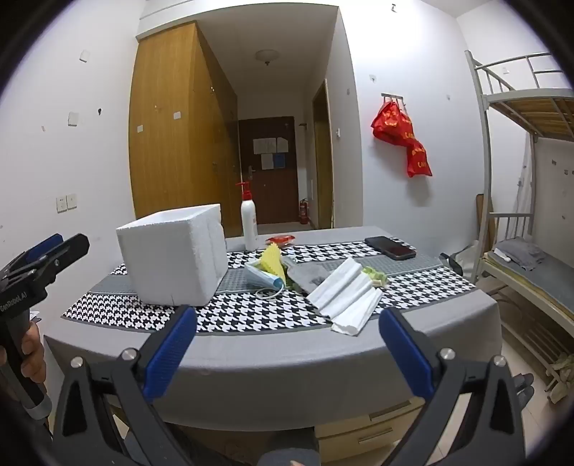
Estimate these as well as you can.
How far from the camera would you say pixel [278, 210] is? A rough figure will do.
421 cm
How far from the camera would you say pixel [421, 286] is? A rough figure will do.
38 cm
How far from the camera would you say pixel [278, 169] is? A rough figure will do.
397 cm
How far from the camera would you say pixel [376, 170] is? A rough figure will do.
147 cm
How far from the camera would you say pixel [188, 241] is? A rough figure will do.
33 cm
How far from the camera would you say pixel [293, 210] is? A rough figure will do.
423 cm
